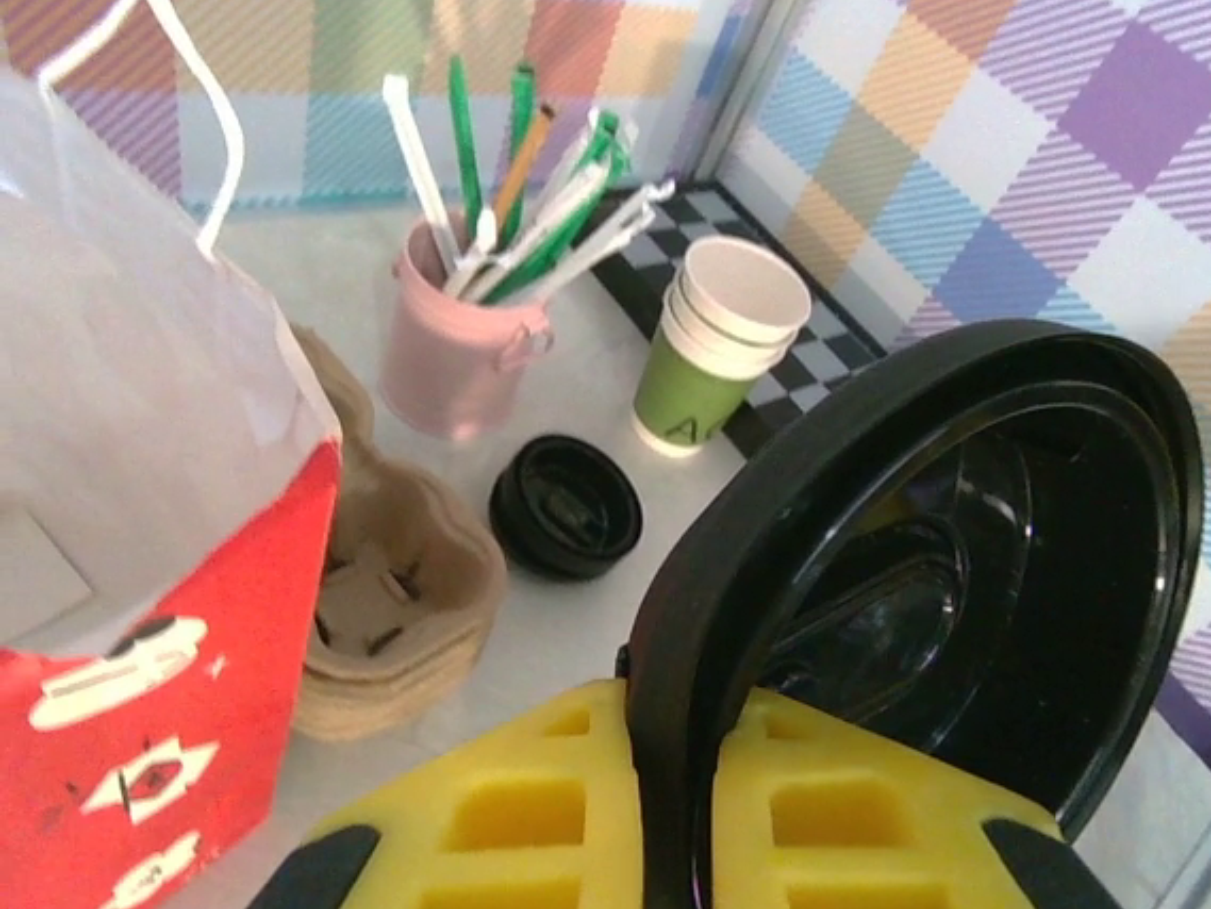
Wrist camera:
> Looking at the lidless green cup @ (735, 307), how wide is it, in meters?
Roughly 0.072 meters.
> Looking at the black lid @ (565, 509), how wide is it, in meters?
Roughly 0.083 meters.
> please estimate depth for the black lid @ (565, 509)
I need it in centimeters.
Maybe 51.2 centimeters.
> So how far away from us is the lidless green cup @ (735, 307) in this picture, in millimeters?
The camera is 536 millimeters from the lidless green cup @ (735, 307).
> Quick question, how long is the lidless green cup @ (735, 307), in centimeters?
Roughly 15.9 centimeters.
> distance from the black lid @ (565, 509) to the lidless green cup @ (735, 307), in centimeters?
16.7 centimeters or so.
